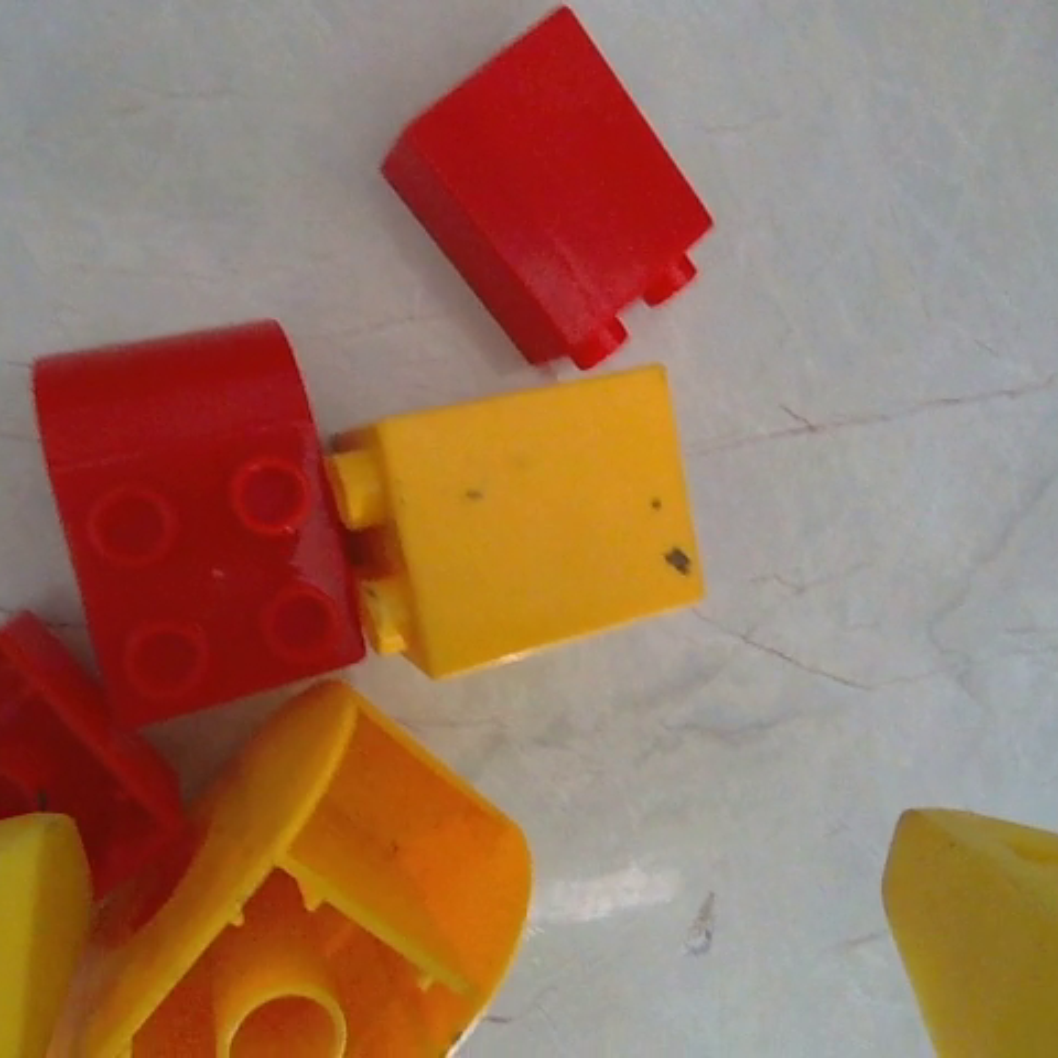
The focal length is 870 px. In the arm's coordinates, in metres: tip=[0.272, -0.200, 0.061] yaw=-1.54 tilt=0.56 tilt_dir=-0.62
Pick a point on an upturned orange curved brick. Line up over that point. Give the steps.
Upturned orange curved brick: at (327, 904)
Spot straight below the gripper: (436, 809)
Gap right in the picture ≈ -0.015 m
Gap up in the picture ≈ -0.006 m
Picture right, in the arm's axes = (cos(yaw), sin(yaw)) = (cos(-1.54), sin(-1.54)) = (0.031, -1.000)
Picture up, in the arm's axes = (-sin(yaw), cos(yaw)) = (1.000, 0.031)
Move = gap right · picture right + gap up · picture up = -0.015 · (0.031, -1.000) + (-0.006) · (1.000, 0.031) = (-0.006, 0.015) m
Goal = tip + move = (0.272, -0.200) + (-0.006, 0.015) = (0.266, -0.185) m
Length of the move = √((-0.006)² + 0.015²) = 0.016 m
Lined up to begin with (within 0.02 m)? 0.016 < 0.02, so yes
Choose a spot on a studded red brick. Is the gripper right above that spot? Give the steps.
Studded red brick: at (192, 516)
Spot straight below the gripper: (436, 809)
Gap right in the picture ≈ -0.028 m
Gap up in the picture ≈ 0.038 m
Picture right, in the arm's axes = (cos(yaw), sin(yaw)) = (cos(-1.54), sin(-1.54)) = (0.031, -1.000)
Picture up, in the arm's axes = (-sin(yaw), cos(yaw)) = (1.000, 0.031)
Move = gap right · picture right + gap up · picture up = -0.028 · (0.031, -1.000) + 0.038 · (1.000, 0.031) = (0.037, 0.029) m
Goal = tip + move = (0.272, -0.200) + (0.037, 0.029) = (0.309, -0.171) m
Length of the move = √(0.037² + 0.029²) = 0.047 m
Lined up (within 0.02 m)? 0.047 ≥ 0.02, so no
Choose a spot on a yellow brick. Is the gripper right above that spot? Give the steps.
Yellow brick: at (527, 516)
Spot straight below the gripper: (436, 809)
Gap right in the picture ≈ 0.010 m
Gap up in the picture ≈ 0.038 m
Picture right, in the arm's axes = (cos(yaw), sin(yaw)) = (cos(-1.54), sin(-1.54)) = (0.031, -1.000)
Picture up, in the arm's axes = (-sin(yaw), cos(yaw)) = (1.000, 0.031)
Move = gap right · picture right + gap up · picture up = 0.010 · (0.031, -1.000) + 0.038 · (1.000, 0.031) = (0.038, -0.009) m
Goal = tip + move = (0.272, -0.200) + (0.038, -0.009) = (0.310, -0.209) m
Length of the move = √(0.038² + (-0.009)²) = 0.039 m
Lined up (within 0.02 m)? 0.039 ≥ 0.02, so no
